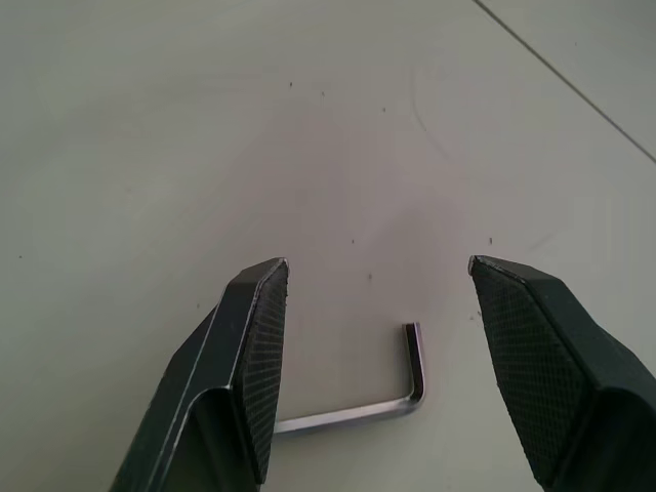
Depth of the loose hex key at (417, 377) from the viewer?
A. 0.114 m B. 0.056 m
A. 0.114 m
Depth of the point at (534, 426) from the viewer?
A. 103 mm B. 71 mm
B. 71 mm
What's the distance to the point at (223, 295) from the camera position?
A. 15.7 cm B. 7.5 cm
B. 7.5 cm
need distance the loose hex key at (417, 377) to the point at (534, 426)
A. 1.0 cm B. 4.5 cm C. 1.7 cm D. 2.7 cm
B. 4.5 cm
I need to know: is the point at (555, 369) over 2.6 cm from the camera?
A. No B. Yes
B. Yes
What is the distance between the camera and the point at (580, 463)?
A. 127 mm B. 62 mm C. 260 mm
B. 62 mm
